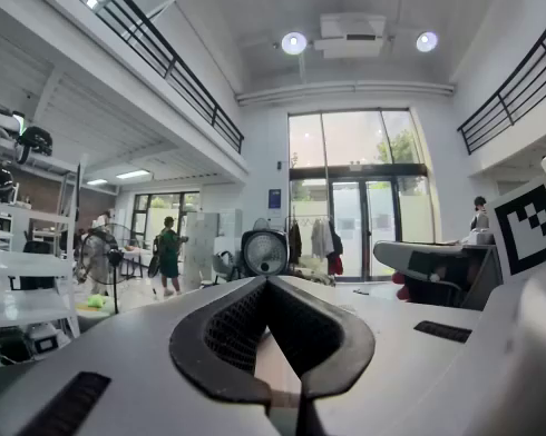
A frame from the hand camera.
- d_depth(the surface at (214, 231), the raised lid @ (263, 251)): 2.78 m
- sensor-to-surface at (376, 138) distance: 3.65 m
- estimated depth of the surface at (325, 233): 3.25 m
- the surface at (191, 95) vs the surface at (216, 127) closest: the surface at (191, 95)
